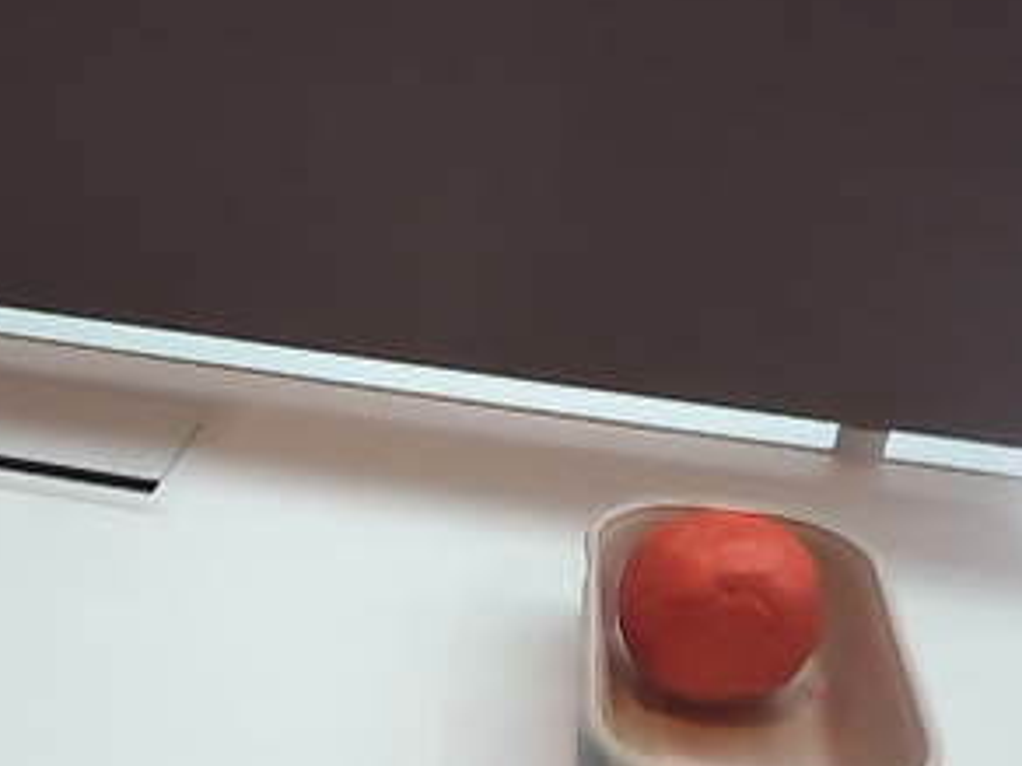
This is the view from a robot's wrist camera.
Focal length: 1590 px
The width of the orange is 7.1 centimeters.
Seen from the camera, the orange lies at a depth of 56.5 centimeters.
